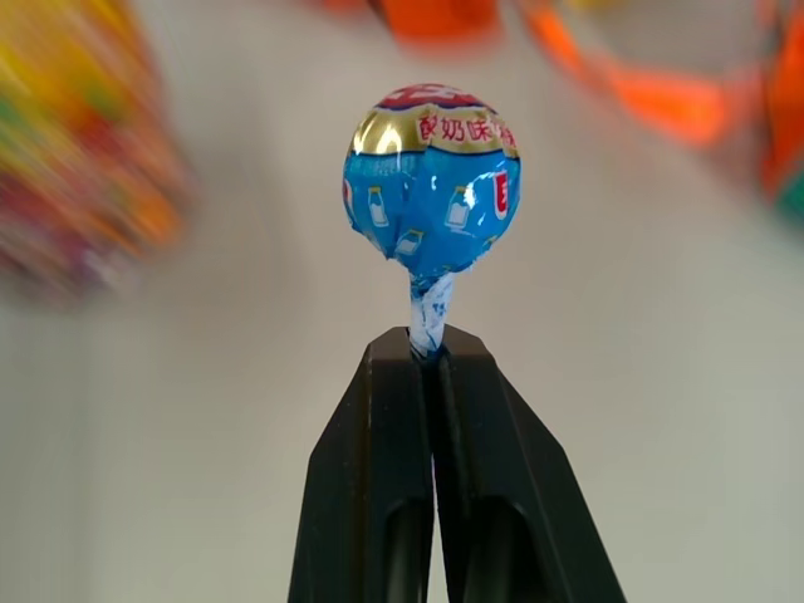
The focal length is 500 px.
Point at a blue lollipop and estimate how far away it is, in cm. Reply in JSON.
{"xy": [431, 170], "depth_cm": 7.6}
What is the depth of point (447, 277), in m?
0.079
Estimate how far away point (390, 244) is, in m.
0.079
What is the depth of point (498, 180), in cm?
7.9
